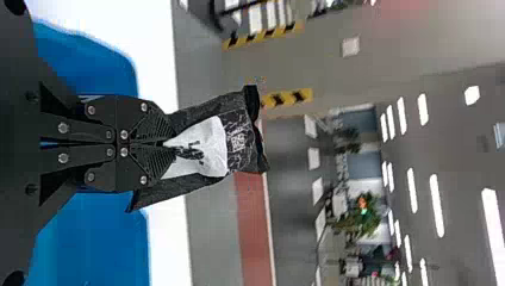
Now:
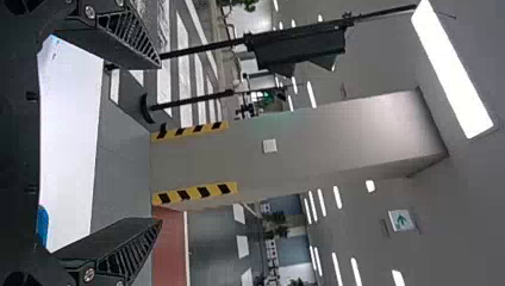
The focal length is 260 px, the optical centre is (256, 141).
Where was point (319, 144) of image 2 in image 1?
[414, 41]
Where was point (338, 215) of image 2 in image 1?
[421, 131]
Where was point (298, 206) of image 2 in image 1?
[372, 123]
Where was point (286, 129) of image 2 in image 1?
[372, 24]
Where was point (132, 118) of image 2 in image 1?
[203, 24]
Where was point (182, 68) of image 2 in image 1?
out of view
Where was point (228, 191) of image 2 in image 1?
[303, 98]
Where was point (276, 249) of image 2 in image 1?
[347, 163]
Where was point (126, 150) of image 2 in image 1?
[201, 58]
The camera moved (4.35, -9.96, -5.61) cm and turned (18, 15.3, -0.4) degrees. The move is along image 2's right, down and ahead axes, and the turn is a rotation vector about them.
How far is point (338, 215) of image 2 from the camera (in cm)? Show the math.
In image 1: (421, 131)
Lens distortion: small
With the camera's turn undone = (421, 131) rotated by (-18, -15.3, 0.4) degrees = (339, 212)
Disparity in y = 212 − 215 = -3 px, too small to triangulate
Depth by eye ≈ 664.5 cm
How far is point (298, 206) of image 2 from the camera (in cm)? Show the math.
In image 1: (372, 123)
Lens distortion: small
With the camera's turn undone = (372, 123) rotated by (-18, -15.3, 0.4) degrees = (297, 205)
Disparity in x = 297 − 298 = -1 px, too small to triangulate
Depth by eye ≈ 1269.2 cm
